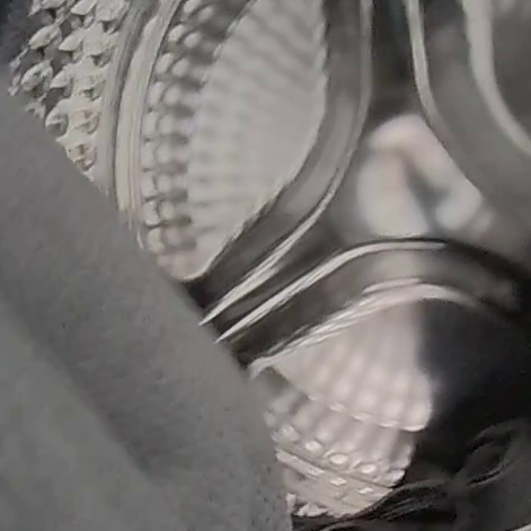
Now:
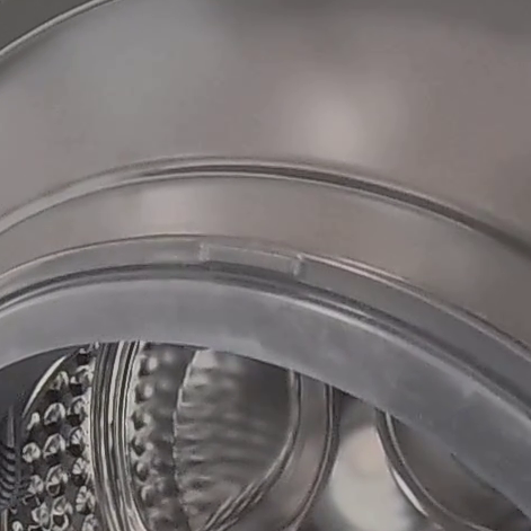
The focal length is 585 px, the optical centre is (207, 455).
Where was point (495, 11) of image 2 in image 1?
out of view
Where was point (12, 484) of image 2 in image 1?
[11, 18]
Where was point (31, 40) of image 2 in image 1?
out of view
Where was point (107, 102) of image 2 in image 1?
out of view
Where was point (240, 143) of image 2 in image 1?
out of view
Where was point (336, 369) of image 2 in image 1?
out of view
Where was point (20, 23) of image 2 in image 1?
out of view
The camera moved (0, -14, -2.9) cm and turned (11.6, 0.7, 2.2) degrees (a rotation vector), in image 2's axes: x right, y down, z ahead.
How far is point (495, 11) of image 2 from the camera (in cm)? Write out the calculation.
Match in image 1: out of view, so can't triangulate
Depth ≈ 7.7 cm
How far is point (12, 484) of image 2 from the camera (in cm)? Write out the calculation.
Match in image 1: (11, 18)
Lens distortion: too large to triangulate
Depth ≈ 24.9 cm
